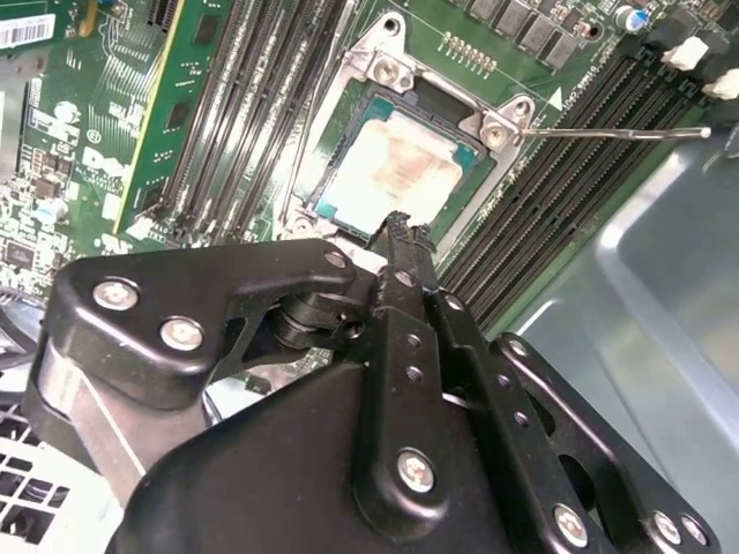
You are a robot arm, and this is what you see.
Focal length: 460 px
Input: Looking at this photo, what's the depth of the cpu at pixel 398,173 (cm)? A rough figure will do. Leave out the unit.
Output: 18
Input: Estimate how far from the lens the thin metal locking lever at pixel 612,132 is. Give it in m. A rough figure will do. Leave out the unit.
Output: 0.17
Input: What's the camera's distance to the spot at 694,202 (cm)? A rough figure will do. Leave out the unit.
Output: 17
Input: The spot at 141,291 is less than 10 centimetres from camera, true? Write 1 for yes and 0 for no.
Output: 1
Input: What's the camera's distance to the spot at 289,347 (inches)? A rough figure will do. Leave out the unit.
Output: 4
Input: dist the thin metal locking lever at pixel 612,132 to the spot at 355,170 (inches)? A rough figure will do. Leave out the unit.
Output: 4
